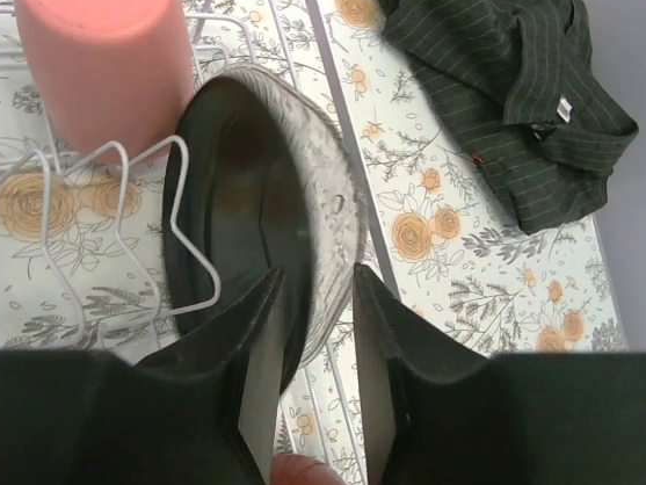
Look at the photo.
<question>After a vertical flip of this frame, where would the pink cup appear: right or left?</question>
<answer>Left</answer>
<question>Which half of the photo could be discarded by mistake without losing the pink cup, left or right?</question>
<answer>Right</answer>
